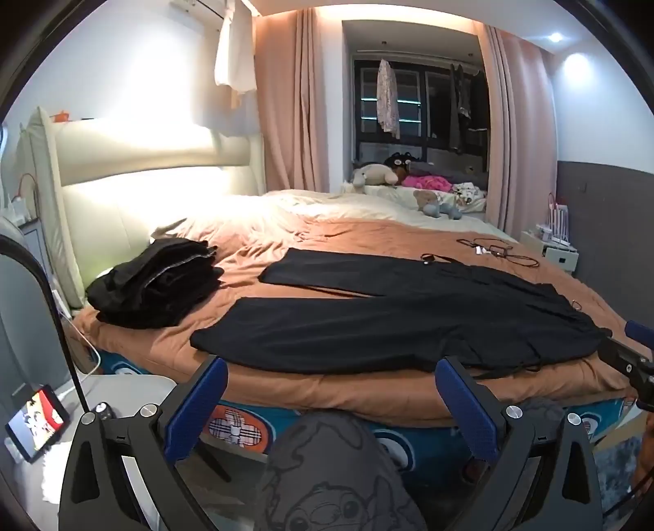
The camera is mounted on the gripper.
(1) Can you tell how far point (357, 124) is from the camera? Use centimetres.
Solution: about 222.5 cm
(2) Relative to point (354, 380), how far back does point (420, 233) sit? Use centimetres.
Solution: about 74.6 cm
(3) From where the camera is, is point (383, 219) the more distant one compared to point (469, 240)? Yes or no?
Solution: yes
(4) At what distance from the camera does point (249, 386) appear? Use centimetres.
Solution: about 32.3 cm
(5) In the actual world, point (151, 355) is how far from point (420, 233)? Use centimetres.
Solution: about 108.1 cm
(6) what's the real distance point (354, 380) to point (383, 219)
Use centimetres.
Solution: about 102.0 cm
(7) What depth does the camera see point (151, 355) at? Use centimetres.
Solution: about 34.8 cm
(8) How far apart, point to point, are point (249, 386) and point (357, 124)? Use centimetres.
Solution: about 265.4 cm
